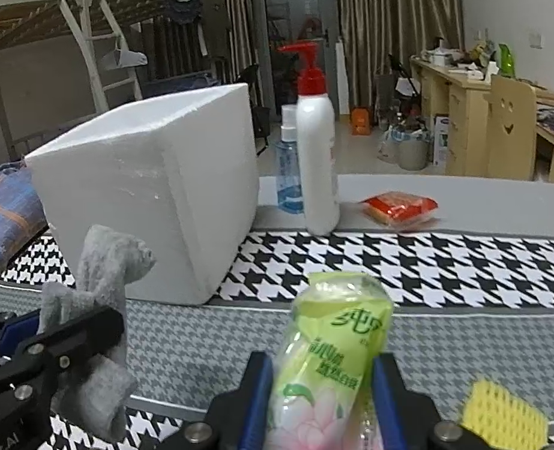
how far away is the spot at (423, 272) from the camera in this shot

0.32 m

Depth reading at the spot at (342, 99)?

3.75 m

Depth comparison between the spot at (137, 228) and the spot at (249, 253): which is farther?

the spot at (249, 253)

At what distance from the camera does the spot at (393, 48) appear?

3.25 m

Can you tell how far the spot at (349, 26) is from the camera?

3.24 m

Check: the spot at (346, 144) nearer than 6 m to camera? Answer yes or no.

yes

